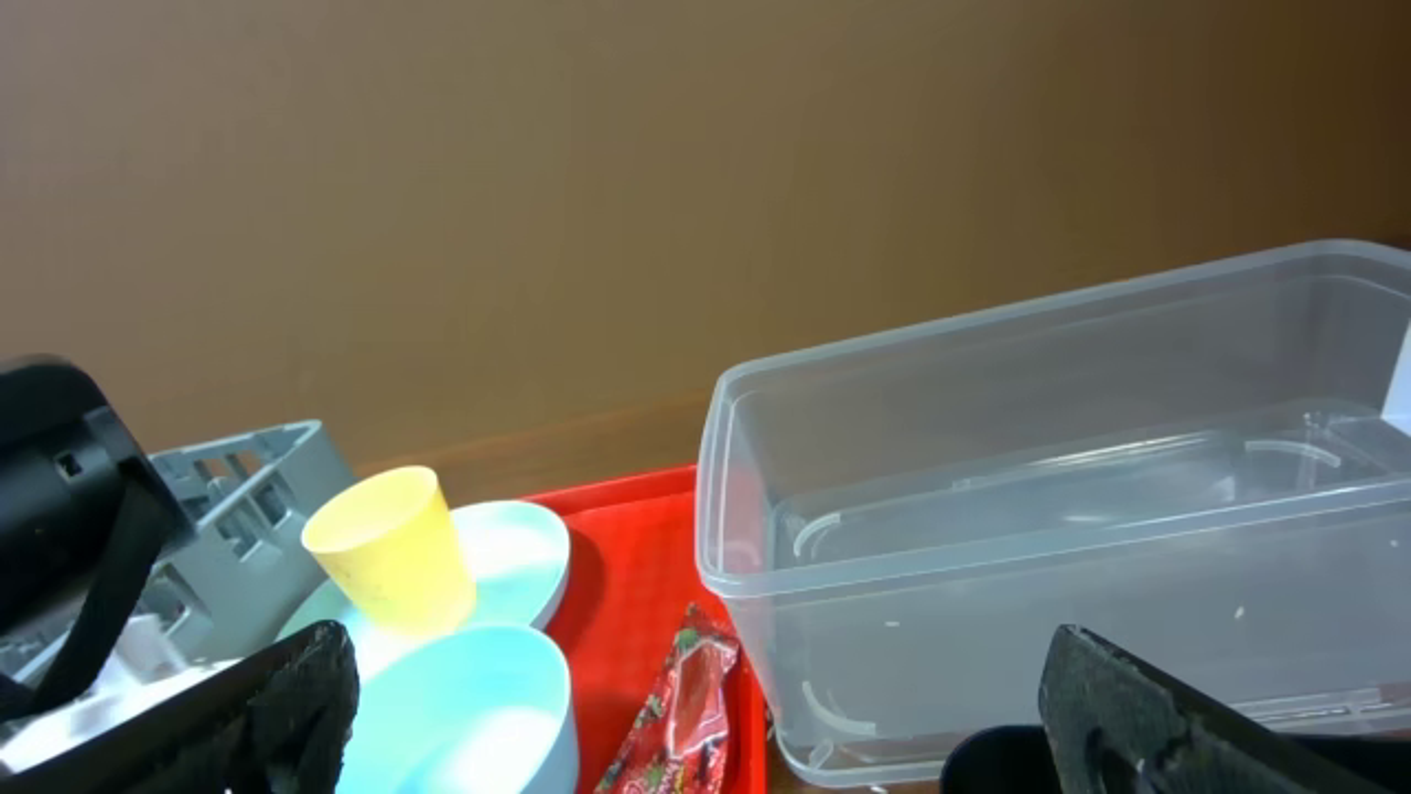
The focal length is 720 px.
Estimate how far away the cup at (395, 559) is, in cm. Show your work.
Actual span ≈ 6.6 cm
Edges: (336, 582), (458, 536)
Span in the image = √((458 − 336)² + (582 − 536)²) = 130 px
Distance from the camera = focal length × actual span / span in the image = 720 × 6.6 / 130 = 36.6 cm
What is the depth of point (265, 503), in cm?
45.5
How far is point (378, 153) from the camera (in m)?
0.572
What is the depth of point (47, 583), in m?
0.196
